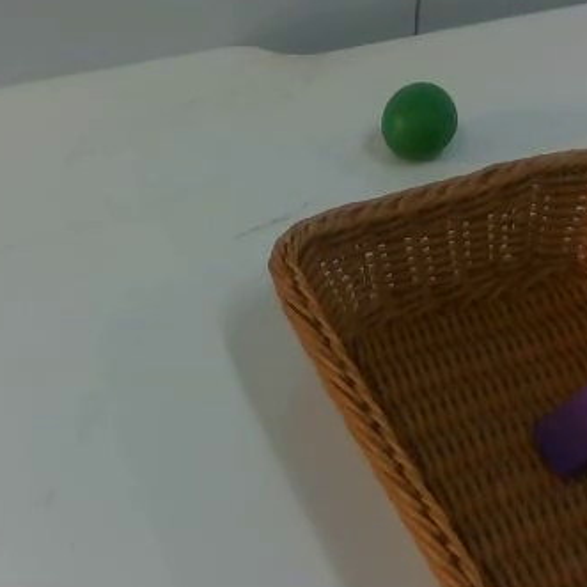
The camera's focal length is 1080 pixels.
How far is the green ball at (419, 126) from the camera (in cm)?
62.5
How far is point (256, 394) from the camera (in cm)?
54.4
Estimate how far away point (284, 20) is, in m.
0.767
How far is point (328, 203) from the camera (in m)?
0.645
